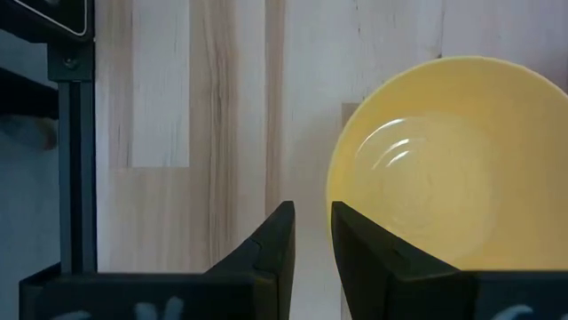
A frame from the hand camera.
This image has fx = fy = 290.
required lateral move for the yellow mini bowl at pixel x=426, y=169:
right
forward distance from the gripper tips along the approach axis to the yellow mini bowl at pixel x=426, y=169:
5cm
